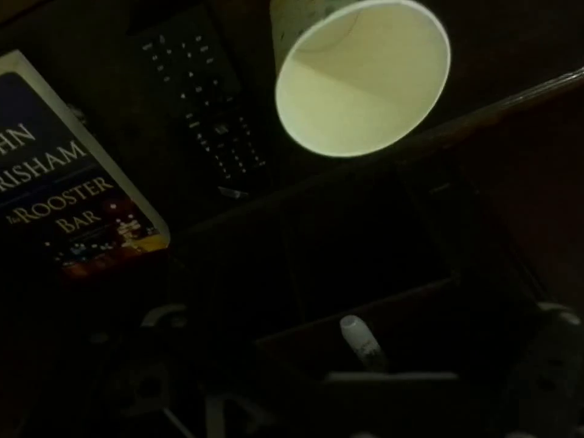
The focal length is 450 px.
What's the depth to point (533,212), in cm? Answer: Approximately 34.1 cm.
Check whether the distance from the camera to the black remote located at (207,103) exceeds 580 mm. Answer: no
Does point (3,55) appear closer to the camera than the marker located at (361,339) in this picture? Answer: yes
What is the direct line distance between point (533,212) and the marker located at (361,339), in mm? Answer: I'd say 156 mm.
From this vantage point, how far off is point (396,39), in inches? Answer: About 9.8 in from the camera.
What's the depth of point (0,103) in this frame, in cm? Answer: Close to 28.4 cm.
